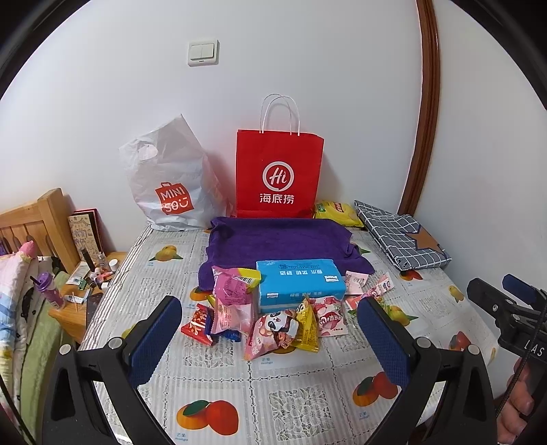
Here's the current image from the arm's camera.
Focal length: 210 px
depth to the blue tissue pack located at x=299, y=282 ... 351 mm
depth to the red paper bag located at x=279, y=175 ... 550 mm
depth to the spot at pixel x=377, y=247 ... 569 mm
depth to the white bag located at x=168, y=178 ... 462 mm
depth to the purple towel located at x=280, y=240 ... 563 mm
